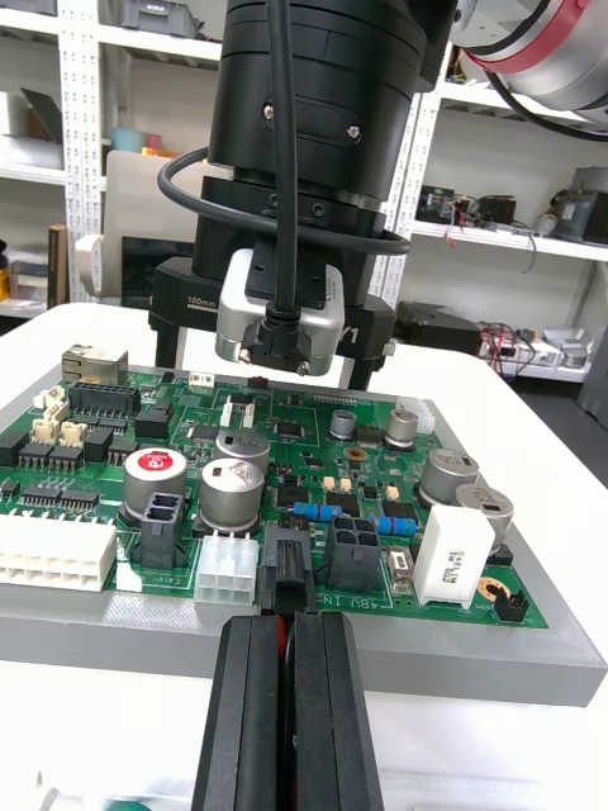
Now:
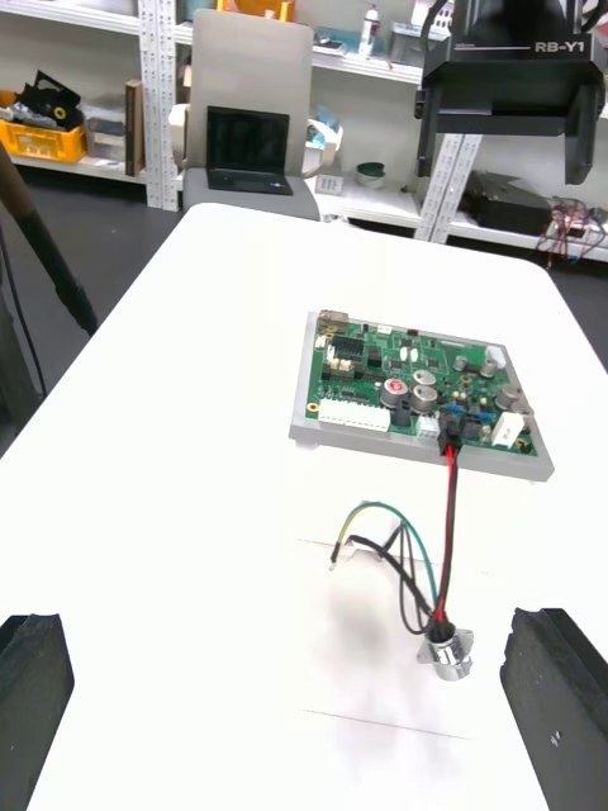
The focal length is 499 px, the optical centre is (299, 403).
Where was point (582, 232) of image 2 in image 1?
[513, 351]
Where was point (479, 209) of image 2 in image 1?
[411, 334]
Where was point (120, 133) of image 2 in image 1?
[45, 275]
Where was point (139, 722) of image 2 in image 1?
out of view
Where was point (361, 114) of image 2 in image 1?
hidden
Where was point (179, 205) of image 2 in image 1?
hidden
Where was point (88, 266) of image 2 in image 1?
out of view
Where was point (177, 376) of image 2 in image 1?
out of view
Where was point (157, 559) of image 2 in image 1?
out of view
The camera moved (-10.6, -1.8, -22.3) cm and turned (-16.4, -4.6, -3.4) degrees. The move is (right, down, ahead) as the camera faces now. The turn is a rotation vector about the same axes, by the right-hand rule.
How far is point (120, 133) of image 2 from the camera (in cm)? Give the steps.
In image 1: (45, 275)
Lens distortion: small
With the camera's turn undone = (45, 275) rotated by (16.4, 4.6, 3.4) degrees = (78, 99)
Shift in x = 78 - 120 = -42 px
Pixels from centre = 78 - 299 = -221 px
Depth = (focal length × move right - pixels from centre × move ahead) / shift = (499 × (-10.6) - (-221) × (-22.3)) / (-42) = (-5289.4 - 4928.3) / (-42) = -10217.7 / (-42) = 243.3 cm
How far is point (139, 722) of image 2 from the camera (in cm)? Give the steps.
In image 1: out of view, so can't triangulate
Depth by eye ≈ 33.1 cm
